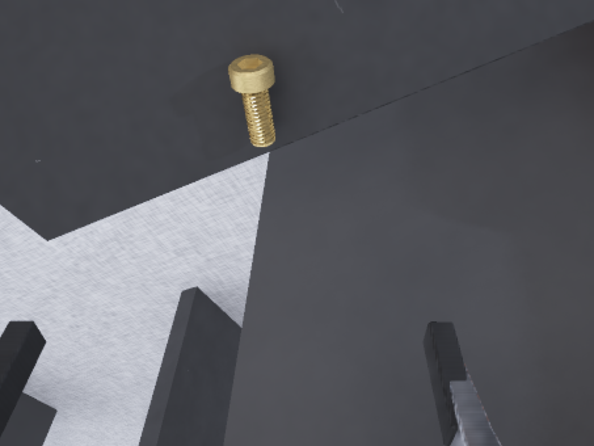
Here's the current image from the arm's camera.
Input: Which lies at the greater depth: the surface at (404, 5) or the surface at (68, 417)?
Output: My answer is the surface at (68, 417).
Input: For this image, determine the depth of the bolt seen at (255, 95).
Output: 19.9cm or so.
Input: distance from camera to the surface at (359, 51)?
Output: Looks like 19.7cm.
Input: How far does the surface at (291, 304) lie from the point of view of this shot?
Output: The surface at (291, 304) sits about 46.9cm away.
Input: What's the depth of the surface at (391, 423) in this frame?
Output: About 34.7cm from the camera.
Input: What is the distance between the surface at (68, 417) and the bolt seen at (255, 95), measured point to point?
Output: 232.9cm
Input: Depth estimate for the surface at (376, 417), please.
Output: Estimated at 35.5cm.
